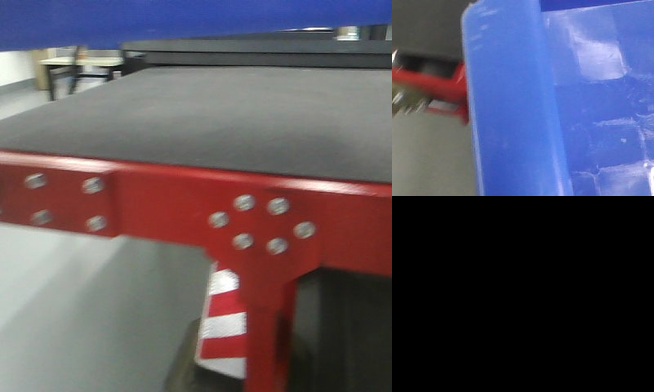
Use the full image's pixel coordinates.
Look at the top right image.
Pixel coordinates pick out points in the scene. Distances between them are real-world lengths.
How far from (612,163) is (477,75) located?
17.4 centimetres

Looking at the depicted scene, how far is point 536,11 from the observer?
0.11 metres

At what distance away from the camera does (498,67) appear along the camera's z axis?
0.336ft

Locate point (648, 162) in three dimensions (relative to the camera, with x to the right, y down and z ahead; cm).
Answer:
(8.1, 4.2, 24.7)

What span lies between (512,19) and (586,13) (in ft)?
0.62

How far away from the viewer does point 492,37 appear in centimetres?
10.7

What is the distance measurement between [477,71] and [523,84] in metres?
0.01

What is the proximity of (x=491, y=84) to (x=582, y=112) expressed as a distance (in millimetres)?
181

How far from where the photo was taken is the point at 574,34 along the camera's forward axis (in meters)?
0.29

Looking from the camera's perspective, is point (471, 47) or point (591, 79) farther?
point (591, 79)

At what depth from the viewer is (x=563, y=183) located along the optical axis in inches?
3.48

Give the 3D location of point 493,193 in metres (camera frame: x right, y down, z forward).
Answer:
(-0.007, 0.022, 0.087)

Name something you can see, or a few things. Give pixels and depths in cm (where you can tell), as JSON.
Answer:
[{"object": "red metal frame rail", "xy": [422, 86]}, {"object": "large glossy royal-blue plastic bin", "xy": [641, 141], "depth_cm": 25.3}, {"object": "belt", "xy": [438, 0]}]

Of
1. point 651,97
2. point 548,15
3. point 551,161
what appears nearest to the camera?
point 551,161

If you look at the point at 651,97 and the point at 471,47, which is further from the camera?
the point at 651,97

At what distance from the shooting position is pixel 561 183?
0.09m

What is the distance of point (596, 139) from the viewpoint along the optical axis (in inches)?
10.39

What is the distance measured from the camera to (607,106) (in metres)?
0.27
